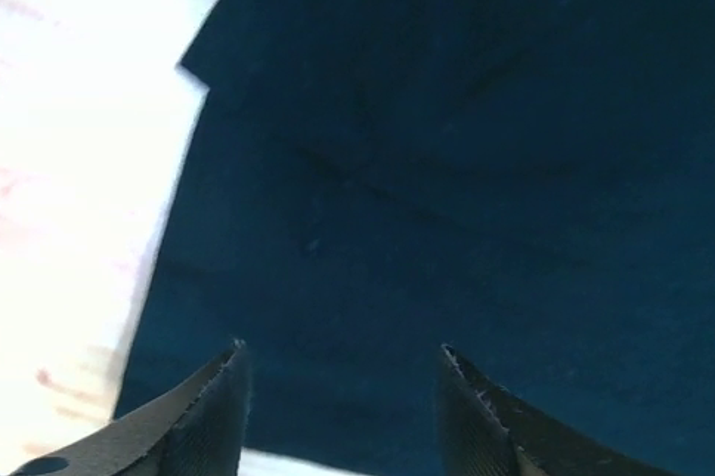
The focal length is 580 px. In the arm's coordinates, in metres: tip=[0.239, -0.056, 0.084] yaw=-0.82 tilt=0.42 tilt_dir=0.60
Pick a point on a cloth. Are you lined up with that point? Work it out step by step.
Cloth: at (483, 178)
Spot straight below the gripper: (329, 252)
Gap right in the image: about 0.056 m
Gap up in the image: about 0.029 m
Image right, in the arm's axes = (cos(yaw), sin(yaw)) = (cos(-0.82), sin(-0.82)) = (0.682, -0.731)
Image up, in the arm's axes = (-sin(yaw), cos(yaw)) = (0.731, 0.682)
Move = gap right * image right + gap up * image up = 0.056 * (0.682, -0.731) + 0.029 * (0.731, 0.682) = (0.059, -0.021) m
Target = tip + move = (0.239, -0.056) + (0.059, -0.021) = (0.298, -0.077) m
Length of the move = sqrt(0.059^2 + (-0.021)^2) = 0.063 m
Lined up (within 0.02 m)? 0.063 >= 0.02, so no
